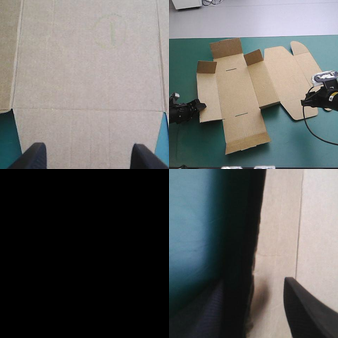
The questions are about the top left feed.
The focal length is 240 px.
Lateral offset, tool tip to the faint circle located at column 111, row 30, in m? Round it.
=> Something like 0.03 m right.
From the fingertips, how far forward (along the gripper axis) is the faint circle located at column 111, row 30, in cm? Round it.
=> 23 cm.
